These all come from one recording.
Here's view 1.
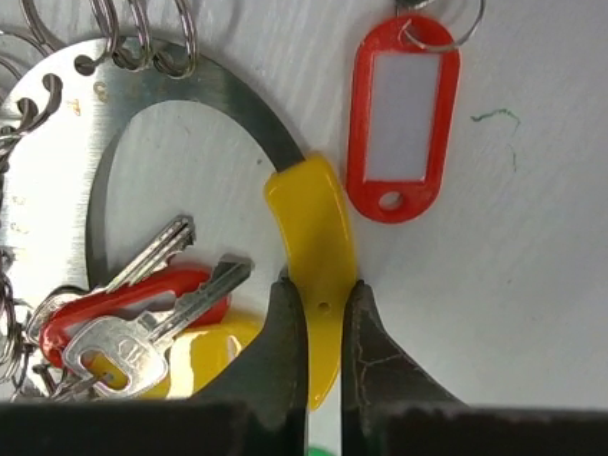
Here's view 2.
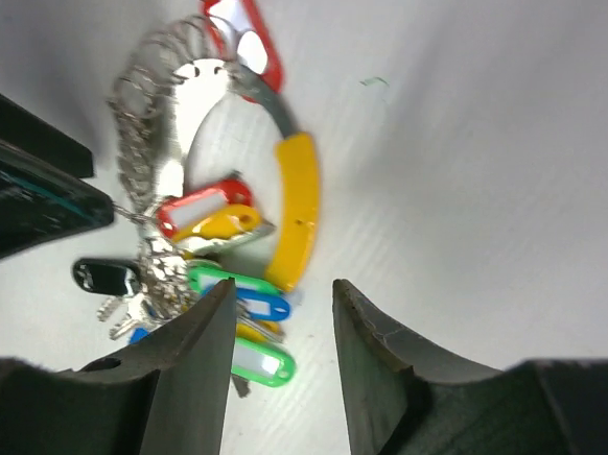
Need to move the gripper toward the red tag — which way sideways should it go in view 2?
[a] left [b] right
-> [a]
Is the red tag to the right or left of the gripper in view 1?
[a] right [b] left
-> [a]
